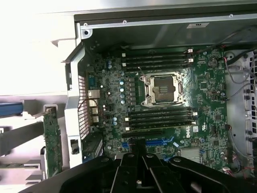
the socket at (163,89) z-depth (centimeters): 35
the spot at pixel (194,165) z-depth (centimeters): 10
the spot at pixel (60,32) z-depth (centimeters): 20
